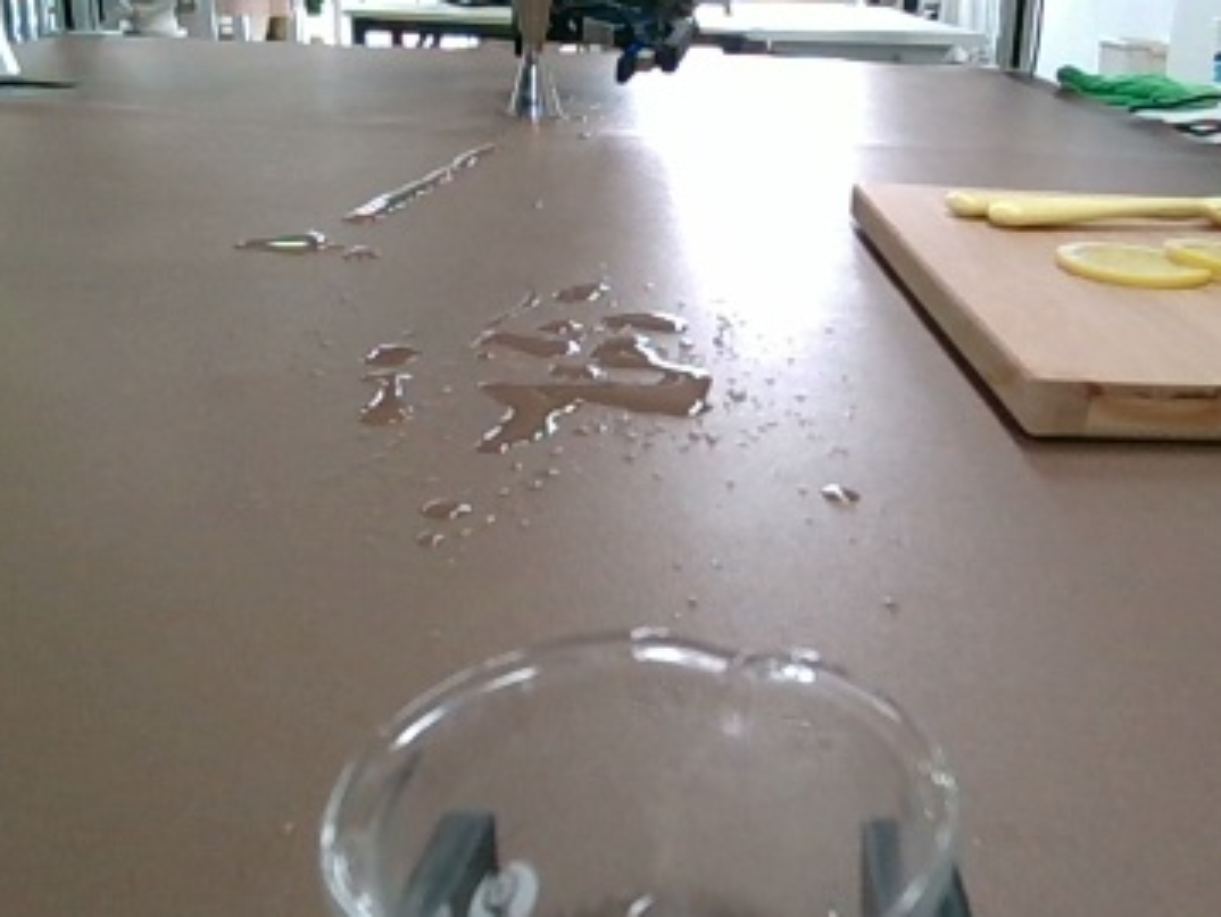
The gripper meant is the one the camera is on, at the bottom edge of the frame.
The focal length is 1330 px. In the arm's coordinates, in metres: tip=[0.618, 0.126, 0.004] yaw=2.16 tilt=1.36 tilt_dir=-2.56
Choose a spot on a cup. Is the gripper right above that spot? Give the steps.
Cup: pixel (636, 867)
Going straight down, the gripper lands at: (689, 885)
Offset right in the image ≈ -0.005 m
Offset up in the image ≈ -0.011 m
Image right, in the arm's axes = (cos(yaw), sin(yaw)) = (cos(2.16), sin(2.16)) = (-0.556, 0.831)
Image up, in the arm's axes = (-sin(yaw), cos(yaw)) = (-0.831, -0.556)
Move = offset right × image right + offset up × image up = -0.005 × (-0.556, 0.831) + (-0.011) × (-0.831, -0.556) = (0.012, 0.002) m
Target = tip + move = (0.618, 0.126) + (0.012, 0.002) = (0.630, 0.128) m
Distance to move = √(0.012² + 0.002²) = 0.012 m
Lined up (within 0.02 m)? 0.012 < 0.02, so yes
